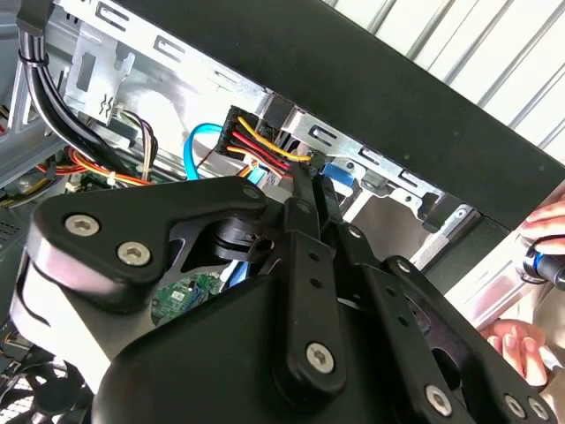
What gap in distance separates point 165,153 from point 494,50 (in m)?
0.298

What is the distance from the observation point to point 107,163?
232 millimetres

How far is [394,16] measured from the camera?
0.888ft

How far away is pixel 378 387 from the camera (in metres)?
0.074

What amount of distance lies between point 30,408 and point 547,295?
23.01 inches

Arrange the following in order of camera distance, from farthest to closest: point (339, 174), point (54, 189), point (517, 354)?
point (517, 354)
point (54, 189)
point (339, 174)

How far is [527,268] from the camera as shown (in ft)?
1.226

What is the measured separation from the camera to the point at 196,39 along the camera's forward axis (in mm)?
126

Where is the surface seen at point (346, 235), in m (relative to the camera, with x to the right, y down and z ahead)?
(0.023, 0.009, 0.126)

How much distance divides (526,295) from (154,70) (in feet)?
1.565

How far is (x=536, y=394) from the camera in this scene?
0.088 meters

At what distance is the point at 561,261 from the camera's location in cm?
34.1

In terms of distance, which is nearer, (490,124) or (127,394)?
(127,394)

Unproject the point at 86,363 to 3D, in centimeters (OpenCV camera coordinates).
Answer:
(-3.7, 2.9, 6.6)

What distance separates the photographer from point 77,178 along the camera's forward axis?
0.321 m

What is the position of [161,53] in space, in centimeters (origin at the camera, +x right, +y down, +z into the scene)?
(-4.5, -5.9, 13.1)

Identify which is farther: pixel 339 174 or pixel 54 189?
pixel 54 189

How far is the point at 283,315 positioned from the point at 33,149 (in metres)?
0.249

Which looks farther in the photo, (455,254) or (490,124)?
(455,254)

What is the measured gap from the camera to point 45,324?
7.5 centimetres

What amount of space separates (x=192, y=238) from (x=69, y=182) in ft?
0.883

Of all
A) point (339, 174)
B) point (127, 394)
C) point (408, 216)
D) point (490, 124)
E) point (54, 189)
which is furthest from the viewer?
point (54, 189)

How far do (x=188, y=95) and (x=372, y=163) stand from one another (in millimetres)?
206
